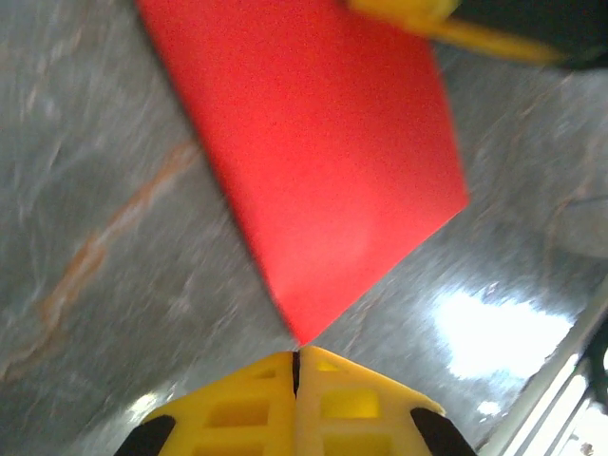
Comparing point (571, 324) and point (425, 201), the smaller distance from the camera belongs to point (425, 201).
Measured from the camera, point (140, 332) is 9.3 cm away.
Point (277, 338) lies at roughly 11.5 cm from the camera.
In this photo, of point (584, 434) and point (461, 406), the one closer to the camera is point (461, 406).
Point (427, 46) has a depth from the camera of 13.6 cm.
As the crow flies, point (427, 46) to point (425, 201) is 5.7 cm.
Between point (277, 338) and point (140, 332), the distance is 4.1 cm.
